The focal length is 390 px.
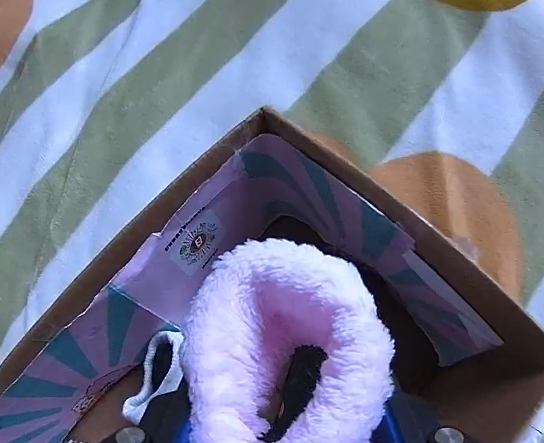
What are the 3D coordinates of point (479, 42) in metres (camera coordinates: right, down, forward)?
(0.153, -0.139, 0.242)

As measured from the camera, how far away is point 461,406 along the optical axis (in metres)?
0.145

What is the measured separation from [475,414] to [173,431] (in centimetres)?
12.6

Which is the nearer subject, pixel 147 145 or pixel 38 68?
pixel 147 145

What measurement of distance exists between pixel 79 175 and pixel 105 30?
15.6cm

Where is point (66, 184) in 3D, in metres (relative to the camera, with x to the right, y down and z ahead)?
(-0.159, -0.031, 0.271)

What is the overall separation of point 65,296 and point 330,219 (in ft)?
0.417

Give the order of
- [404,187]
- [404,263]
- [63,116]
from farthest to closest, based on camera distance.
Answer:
1. [63,116]
2. [404,187]
3. [404,263]

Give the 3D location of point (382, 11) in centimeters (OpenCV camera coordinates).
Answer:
(8.2, -16.4, 26.1)

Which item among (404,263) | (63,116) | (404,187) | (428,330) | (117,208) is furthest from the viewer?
(63,116)

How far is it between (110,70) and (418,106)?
25.1 centimetres

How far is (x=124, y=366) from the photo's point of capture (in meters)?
0.203

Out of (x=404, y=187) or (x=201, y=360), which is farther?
(x=404, y=187)

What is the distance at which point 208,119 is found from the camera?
268 millimetres

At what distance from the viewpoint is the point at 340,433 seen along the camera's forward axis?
73 mm

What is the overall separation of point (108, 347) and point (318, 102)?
201 mm

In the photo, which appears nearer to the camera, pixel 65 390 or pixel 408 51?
pixel 65 390

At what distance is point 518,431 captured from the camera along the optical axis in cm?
10.2

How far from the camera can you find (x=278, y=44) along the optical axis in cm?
27.4

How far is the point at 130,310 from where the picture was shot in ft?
0.546

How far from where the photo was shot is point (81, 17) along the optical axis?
1.057ft

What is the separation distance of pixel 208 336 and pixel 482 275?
99 mm

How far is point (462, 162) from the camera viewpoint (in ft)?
0.756
